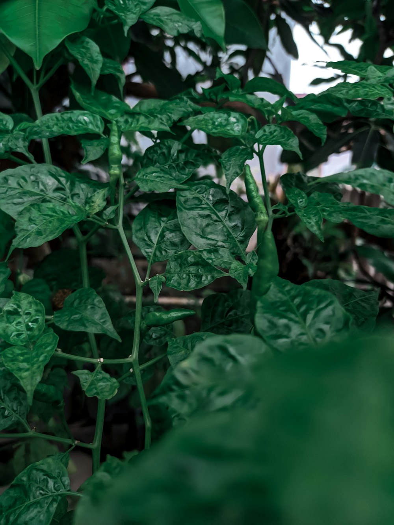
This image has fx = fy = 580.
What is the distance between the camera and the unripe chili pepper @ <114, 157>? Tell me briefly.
431 mm or so.
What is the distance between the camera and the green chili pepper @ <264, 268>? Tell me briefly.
375 mm or so.
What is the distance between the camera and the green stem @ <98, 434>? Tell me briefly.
444 mm or so.
